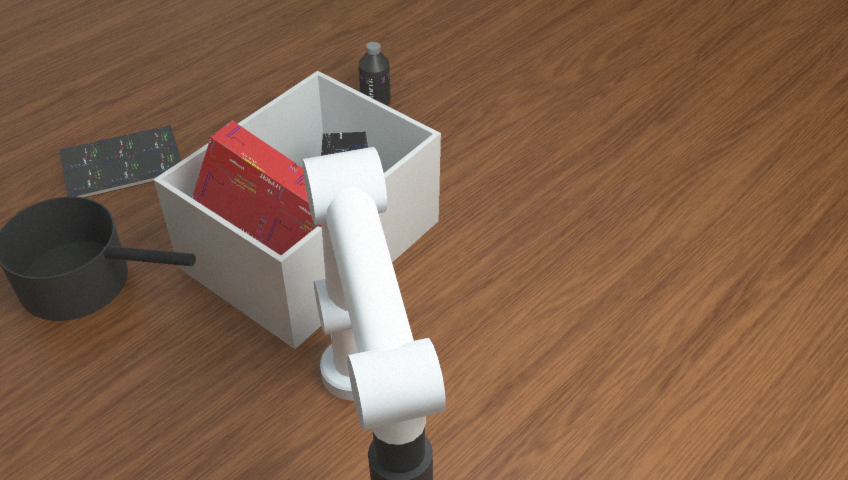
I'd like the distance from the camera to the box near (254, 188).
A) 1.44 meters B) 2.74 meters
A) 1.44 meters
I'd like the distance from the camera to the bottle near (375, 74).
A) 0.21 meters B) 0.43 meters C) 0.91 meters D) 1.92 meters
D) 1.92 meters
I'd like the distance from the camera to the pot near (67, 248).
A) 0.41 meters B) 1.69 meters C) 0.83 meters
B) 1.69 meters
I'd like the distance from the camera to the book near (119, 162).
A) 1.85 meters B) 0.70 meters C) 0.43 meters D) 1.14 meters
A) 1.85 meters
I'd like the distance from the camera to the spot at (250, 106).
A) 0.47 meters B) 0.23 meters C) 2.00 meters D) 0.97 meters
C) 2.00 meters
I'd like the distance from the camera to the spot at (68, 159).
A) 3.83 meters B) 7.92 meters C) 1.85 meters
C) 1.85 meters
Which is at a greater distance from the camera, the spot at (398, 406) or the spot at (543, 221)?
A) the spot at (543, 221) B) the spot at (398, 406)
A) the spot at (543, 221)
